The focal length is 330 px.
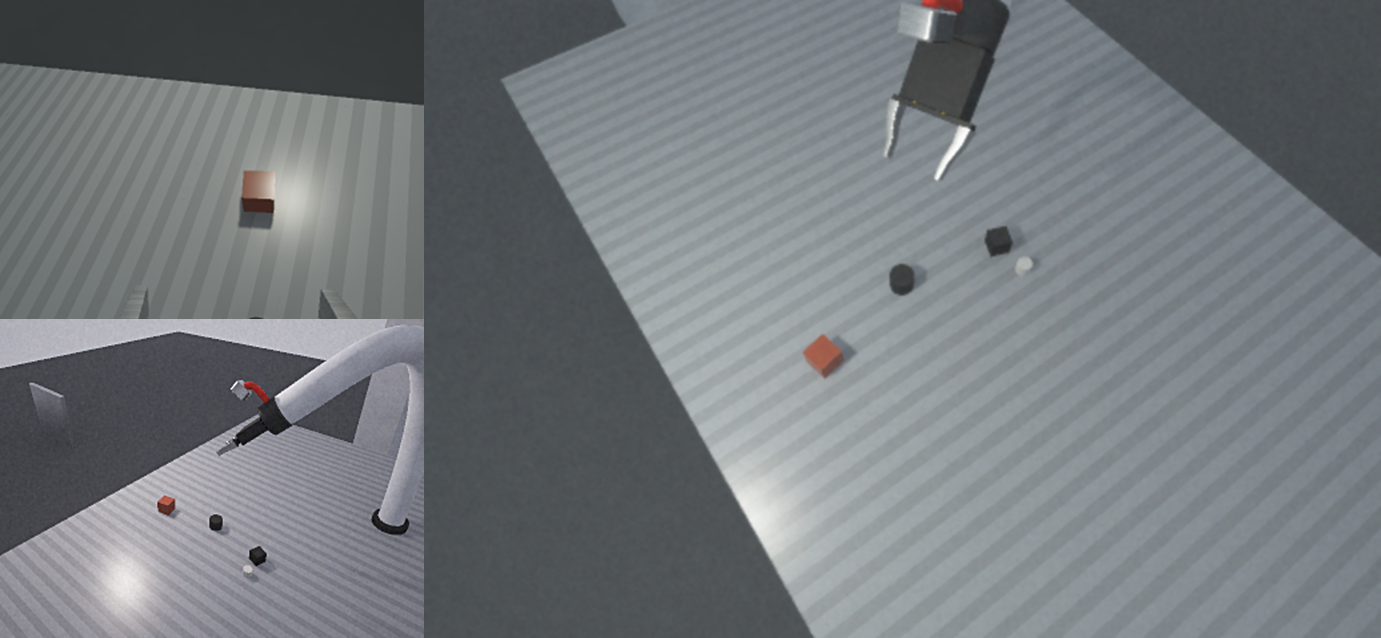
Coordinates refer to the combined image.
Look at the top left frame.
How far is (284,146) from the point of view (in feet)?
1.441

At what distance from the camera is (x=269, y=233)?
0.376 meters

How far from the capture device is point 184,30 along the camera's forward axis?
1.826 m

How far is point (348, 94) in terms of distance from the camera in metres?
1.405

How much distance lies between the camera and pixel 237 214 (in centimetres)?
39.4

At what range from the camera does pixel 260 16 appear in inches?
70.41

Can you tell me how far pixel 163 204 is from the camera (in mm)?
415

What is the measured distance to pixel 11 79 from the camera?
0.615 m

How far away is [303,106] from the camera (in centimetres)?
47.1
